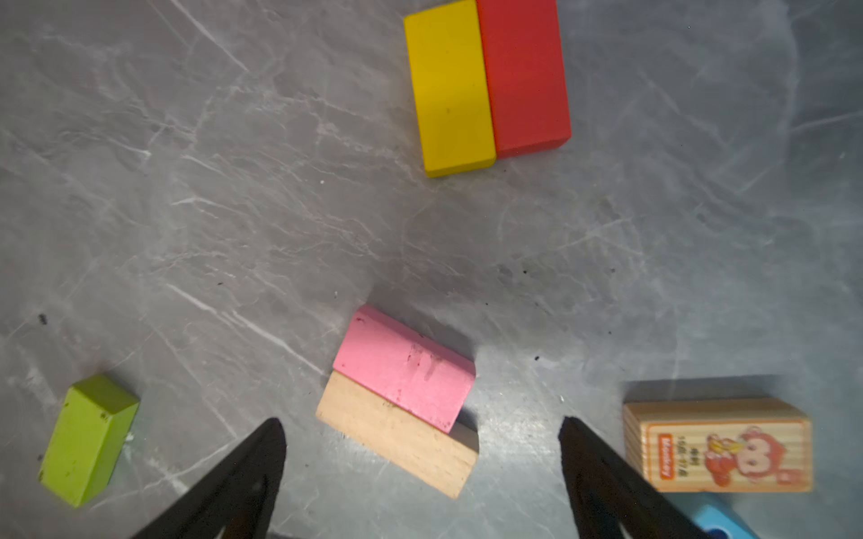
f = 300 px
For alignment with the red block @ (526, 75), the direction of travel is right.
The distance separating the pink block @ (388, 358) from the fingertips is 5 cm.
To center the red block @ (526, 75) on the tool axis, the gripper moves 4 cm right and 9 cm up.
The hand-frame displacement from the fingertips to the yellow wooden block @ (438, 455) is 1 cm right, 5 cm down and 2 cm forward.
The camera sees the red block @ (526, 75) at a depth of 12 cm.
